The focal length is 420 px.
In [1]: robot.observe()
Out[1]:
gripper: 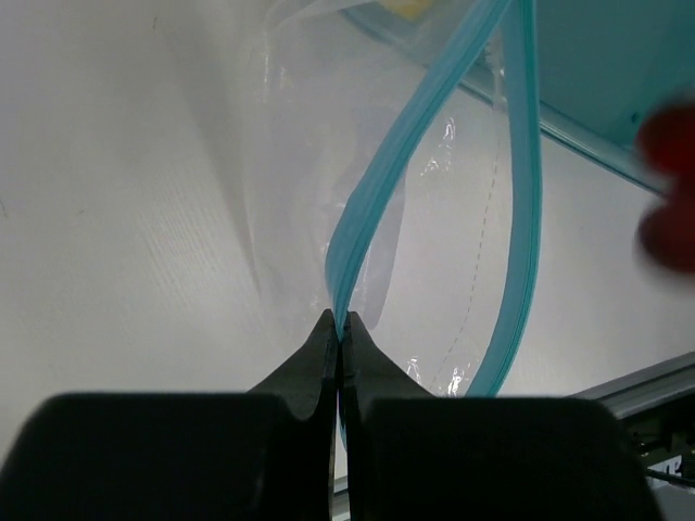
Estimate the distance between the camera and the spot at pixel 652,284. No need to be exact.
Estimated at 390mm.
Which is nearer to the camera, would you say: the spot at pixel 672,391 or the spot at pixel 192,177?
The nearer one is the spot at pixel 192,177.
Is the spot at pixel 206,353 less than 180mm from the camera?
no
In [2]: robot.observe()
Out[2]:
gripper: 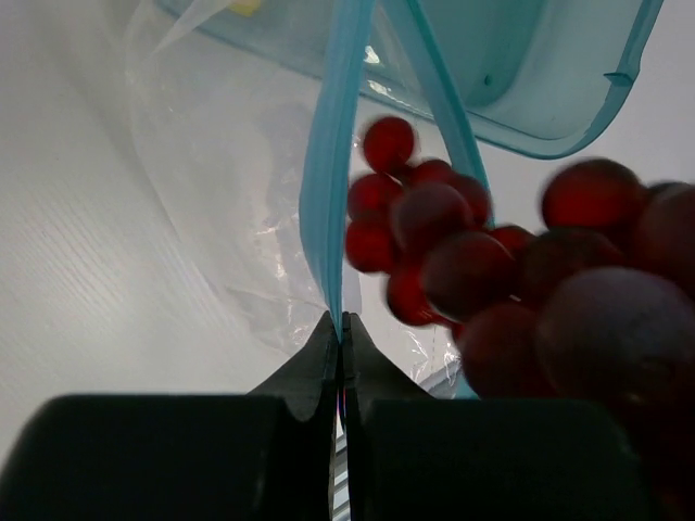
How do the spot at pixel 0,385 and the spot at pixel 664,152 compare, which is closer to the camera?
Pretty sure it's the spot at pixel 0,385.
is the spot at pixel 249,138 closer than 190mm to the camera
no
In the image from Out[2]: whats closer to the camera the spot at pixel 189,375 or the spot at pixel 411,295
Looks like the spot at pixel 411,295.
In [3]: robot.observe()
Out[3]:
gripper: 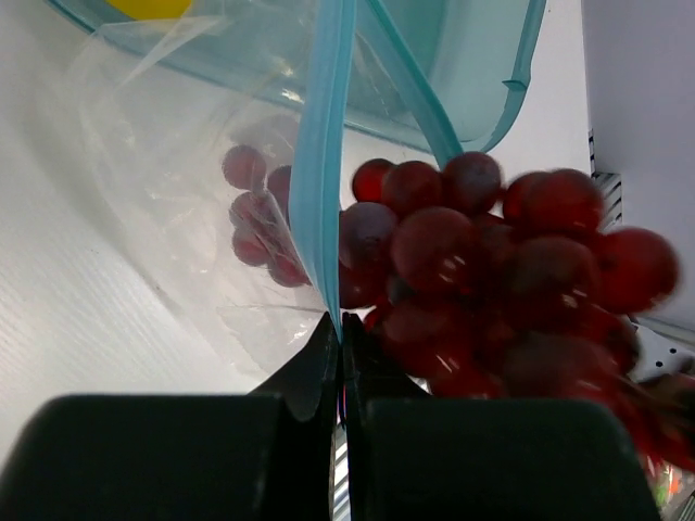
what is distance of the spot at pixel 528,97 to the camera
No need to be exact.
Estimated at 491mm.
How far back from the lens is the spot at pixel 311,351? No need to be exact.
I'd say 103mm.
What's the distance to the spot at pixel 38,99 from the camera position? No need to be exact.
235mm, roughly.
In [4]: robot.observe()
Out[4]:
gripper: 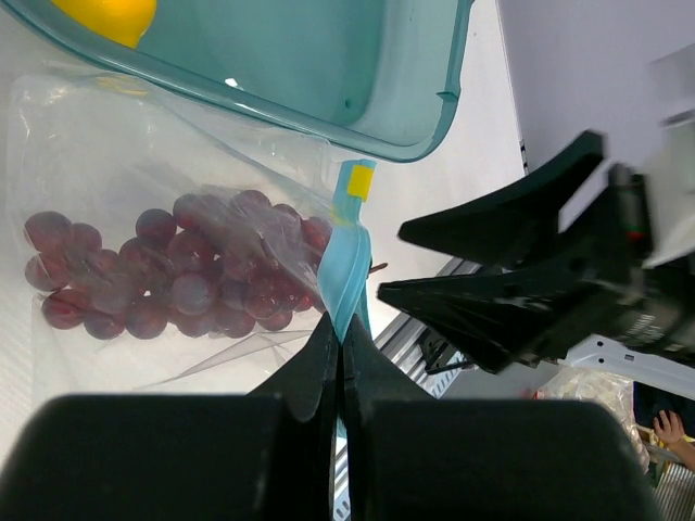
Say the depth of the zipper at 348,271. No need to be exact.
122mm.
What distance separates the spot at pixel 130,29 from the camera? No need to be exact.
Around 241mm.
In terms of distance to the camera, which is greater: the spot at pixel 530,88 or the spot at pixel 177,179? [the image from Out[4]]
The spot at pixel 530,88 is farther.
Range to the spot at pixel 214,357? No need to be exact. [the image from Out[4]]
Maybe 353mm.
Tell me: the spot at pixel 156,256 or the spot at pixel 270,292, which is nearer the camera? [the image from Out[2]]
the spot at pixel 156,256
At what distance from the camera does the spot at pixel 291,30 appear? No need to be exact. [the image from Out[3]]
I'd estimate 290mm.
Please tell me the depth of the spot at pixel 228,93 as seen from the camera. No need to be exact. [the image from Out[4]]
It's roughly 251mm from the lens.
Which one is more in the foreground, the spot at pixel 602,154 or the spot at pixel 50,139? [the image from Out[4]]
The closer one is the spot at pixel 602,154.
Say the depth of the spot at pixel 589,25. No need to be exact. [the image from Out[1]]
Roughly 303mm.
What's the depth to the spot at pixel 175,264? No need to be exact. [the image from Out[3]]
Close to 302mm.
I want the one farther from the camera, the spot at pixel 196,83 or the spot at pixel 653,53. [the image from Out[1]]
The farther one is the spot at pixel 653,53.
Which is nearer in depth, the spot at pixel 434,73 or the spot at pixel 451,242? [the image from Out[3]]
The spot at pixel 451,242 sits closer.
